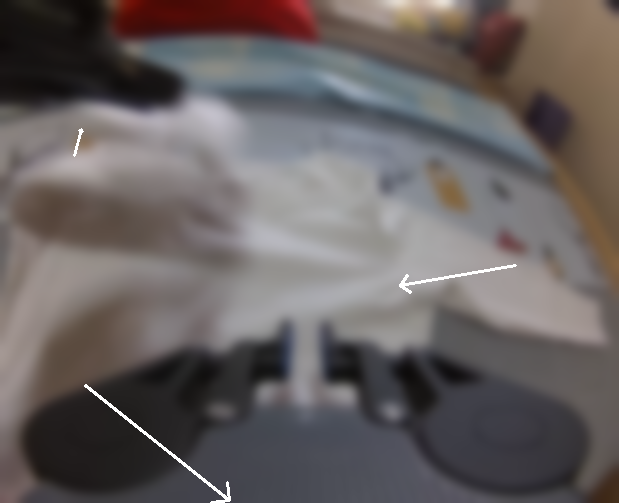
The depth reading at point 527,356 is 28 cm.
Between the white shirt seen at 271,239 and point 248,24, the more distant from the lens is point 248,24.
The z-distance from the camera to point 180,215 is 31 cm.
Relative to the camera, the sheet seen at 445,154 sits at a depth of 52 cm.
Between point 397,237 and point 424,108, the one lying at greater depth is point 424,108.
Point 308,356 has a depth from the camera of 24 cm.
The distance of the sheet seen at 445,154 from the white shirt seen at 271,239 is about 43 cm.
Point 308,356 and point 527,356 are 29 cm apart.
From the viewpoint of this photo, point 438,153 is 52 cm away.
